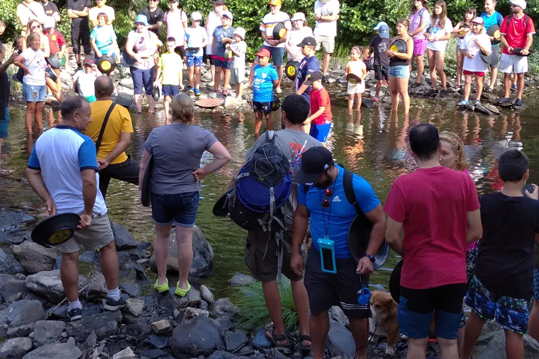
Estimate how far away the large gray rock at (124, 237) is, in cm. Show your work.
Edge pixels: (111, 221), (119, 250)
True size ~ 31.4 cm
Apparent size = sqrt((119 - 111)**2 + (250 - 221)**2) = 30 px
Focal length ~ 680 px
Depth = focal length * true size / apparent size = 680 * 31.4 / 30 = 711.7 cm
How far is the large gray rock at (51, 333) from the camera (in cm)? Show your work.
Edge pixels: (33, 328), (65, 328)
True size ~ 24.4 cm
Apparent size = 65 - 33 = 32 px
Depth = focal length * true size / apparent size = 680 * 24.4 / 32 = 518.5 cm
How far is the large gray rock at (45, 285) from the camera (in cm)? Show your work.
Edge pixels: (26, 285), (62, 285)
True size ~ 31.6 cm
Apparent size = 62 - 26 = 36 px
Depth = focal length * true size / apparent size = 680 * 31.6 / 36 = 596.9 cm
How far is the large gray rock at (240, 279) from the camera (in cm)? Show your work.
Edge pixels: (229, 281), (254, 279)
True size ~ 23.9 cm
Apparent size = sqrt((254 - 229)**2 + (281 - 279)**2) = 25 px
Depth = focal length * true size / apparent size = 680 * 23.9 / 25 = 650.1 cm
